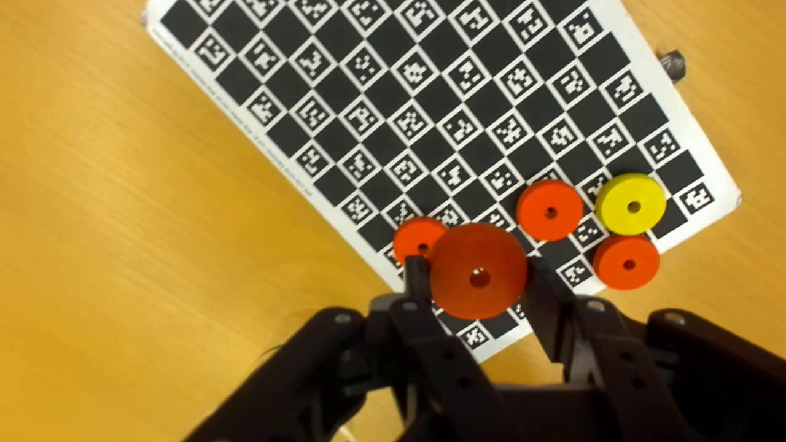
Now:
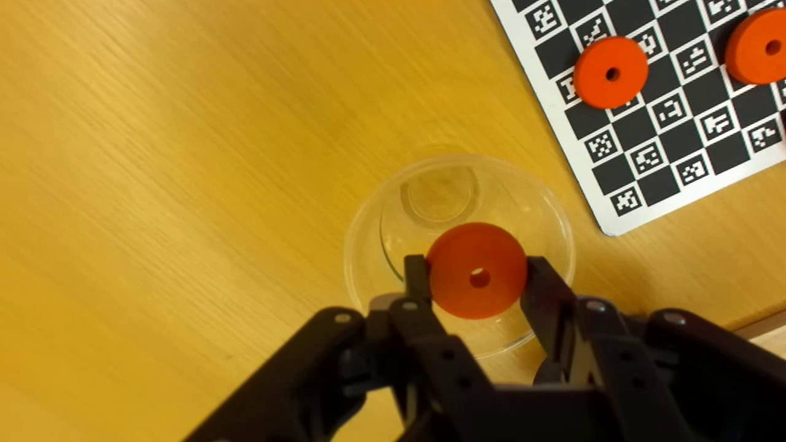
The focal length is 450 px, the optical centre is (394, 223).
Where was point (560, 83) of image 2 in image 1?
[387, 254]
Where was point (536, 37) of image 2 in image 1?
[355, 223]
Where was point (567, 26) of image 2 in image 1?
[378, 211]
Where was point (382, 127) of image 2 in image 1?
[249, 306]
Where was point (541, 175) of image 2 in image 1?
hidden
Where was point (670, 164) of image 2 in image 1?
hidden
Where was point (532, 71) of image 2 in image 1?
[361, 249]
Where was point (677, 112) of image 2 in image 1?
hidden
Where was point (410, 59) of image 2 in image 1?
[258, 251]
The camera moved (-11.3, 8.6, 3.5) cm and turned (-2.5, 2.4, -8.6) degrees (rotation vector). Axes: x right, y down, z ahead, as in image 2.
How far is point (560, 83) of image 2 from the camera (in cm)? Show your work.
Same point in image 1: (387, 254)
Lens distortion: small
Corrected for the turn = (387, 254) rotated by (2.5, -2.4, 8.6) degrees = (365, 232)
Parallax in x = 365 − 560 = -195 px
Pixels from centre = 365 − 394 = -29 px
Depth = (focal length × move right − pixels from centre × move ahead) / parallax = (450 × (-11.3) − (-29) × 3.5) / (-195) = (-5085 − (-101.5)) / (-195) = -4983.5 / (-195) = 25.6 cm
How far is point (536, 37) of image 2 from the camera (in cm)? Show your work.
Same point in image 1: (355, 223)
Lens distortion: small
Corrected for the turn = (355, 223) rotated by (2.5, -2.4, 8.6) degrees = (338, 196)
Parallax in x = 338 − 536 = -198 px
Pixels from centre = 338 − 394 = -56 px
Depth = (focal length × move right − pixels from centre × move ahead) / parallax = (450 × (-11.3) − (-56) × 3.5) / (-198) = (-5085 − (-196)) / (-198) = -4889 / (-198) = 24.7 cm
